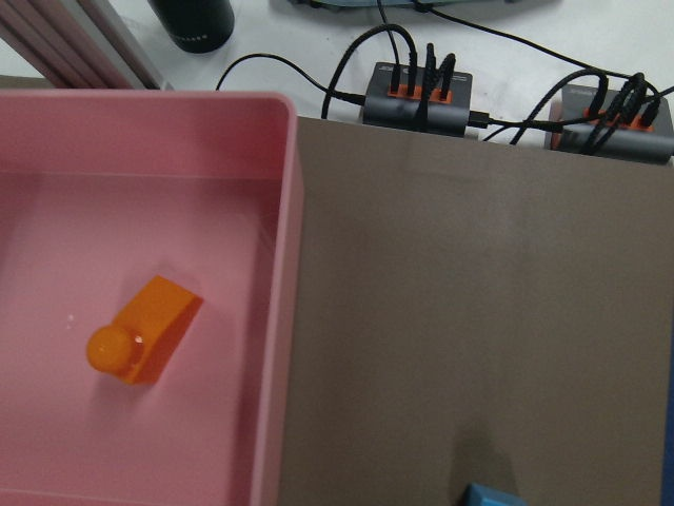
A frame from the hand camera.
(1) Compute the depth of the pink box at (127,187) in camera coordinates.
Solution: 33.2 cm
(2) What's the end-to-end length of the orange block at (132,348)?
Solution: 6.2 cm
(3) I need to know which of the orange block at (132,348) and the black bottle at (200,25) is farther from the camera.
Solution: The black bottle
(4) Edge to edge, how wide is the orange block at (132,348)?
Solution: 4.0 cm
